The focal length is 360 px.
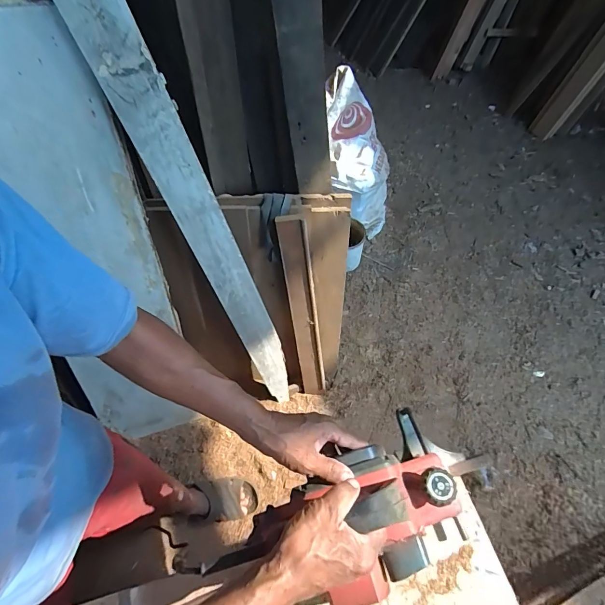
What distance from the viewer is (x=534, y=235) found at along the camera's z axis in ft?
5.951

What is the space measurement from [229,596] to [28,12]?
33.26 inches

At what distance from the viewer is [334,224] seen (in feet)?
3.100

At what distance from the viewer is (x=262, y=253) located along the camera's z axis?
39.16 inches

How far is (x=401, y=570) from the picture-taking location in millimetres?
406

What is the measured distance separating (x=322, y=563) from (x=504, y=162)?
7.821 feet

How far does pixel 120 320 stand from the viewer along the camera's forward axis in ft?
1.372

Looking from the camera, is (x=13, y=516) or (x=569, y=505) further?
(x=569, y=505)

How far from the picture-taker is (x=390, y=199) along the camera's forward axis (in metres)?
1.939

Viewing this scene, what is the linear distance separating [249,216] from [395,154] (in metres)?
1.446

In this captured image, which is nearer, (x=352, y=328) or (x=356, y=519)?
(x=356, y=519)

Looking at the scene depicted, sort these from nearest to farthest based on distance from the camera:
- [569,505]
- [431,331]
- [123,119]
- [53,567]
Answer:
[53,567], [123,119], [569,505], [431,331]

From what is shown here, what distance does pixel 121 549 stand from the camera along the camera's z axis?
1004 mm

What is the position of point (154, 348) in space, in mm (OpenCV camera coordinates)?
(-177, 55, 434)

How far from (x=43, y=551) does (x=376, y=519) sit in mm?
410

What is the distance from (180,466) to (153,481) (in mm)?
485

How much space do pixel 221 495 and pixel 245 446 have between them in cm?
15.9

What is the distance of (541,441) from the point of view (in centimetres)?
126.5

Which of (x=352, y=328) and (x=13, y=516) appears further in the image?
(x=352, y=328)

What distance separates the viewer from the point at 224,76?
0.769 meters

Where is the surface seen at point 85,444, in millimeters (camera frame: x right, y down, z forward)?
(-317, 207, 528)

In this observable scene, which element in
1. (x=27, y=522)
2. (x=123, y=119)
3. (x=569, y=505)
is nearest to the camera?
(x=27, y=522)

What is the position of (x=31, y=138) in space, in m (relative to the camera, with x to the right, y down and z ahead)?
(-0.499, -0.302, 0.667)
